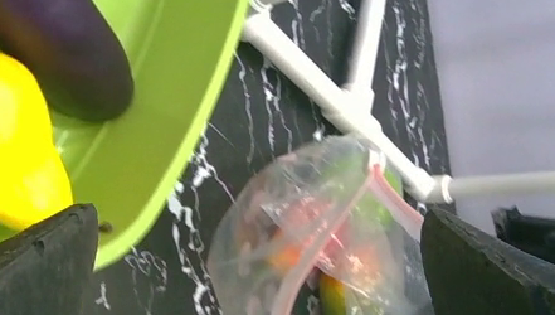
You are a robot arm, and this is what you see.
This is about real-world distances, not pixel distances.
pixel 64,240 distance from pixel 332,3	497 millimeters
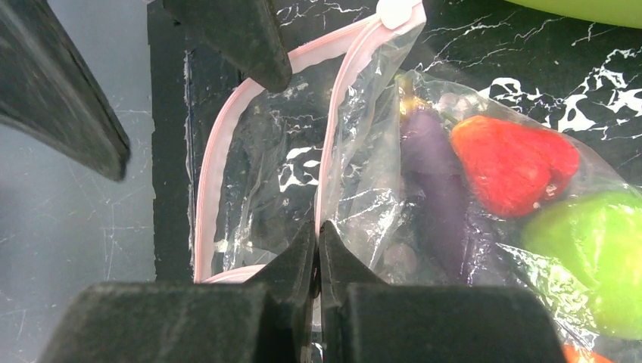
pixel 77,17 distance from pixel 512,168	612 millimeters
